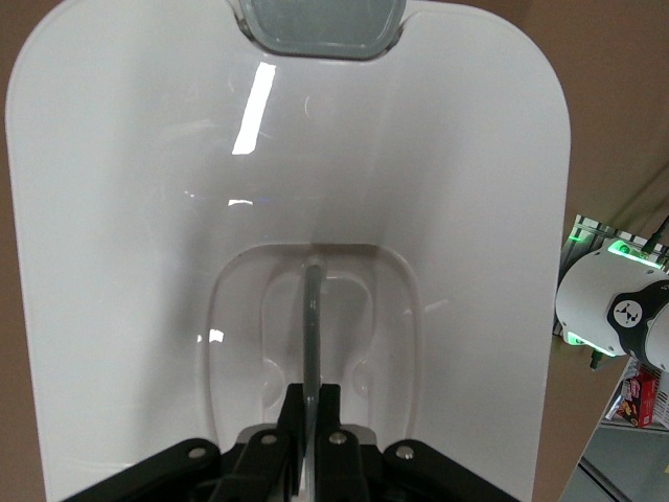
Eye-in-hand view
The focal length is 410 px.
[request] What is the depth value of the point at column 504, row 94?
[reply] About 181mm.
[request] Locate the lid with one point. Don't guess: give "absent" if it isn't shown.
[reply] column 136, row 208
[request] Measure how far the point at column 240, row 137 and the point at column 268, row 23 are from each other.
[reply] 48mm or so.
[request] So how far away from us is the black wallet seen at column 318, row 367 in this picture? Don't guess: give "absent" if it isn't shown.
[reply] absent
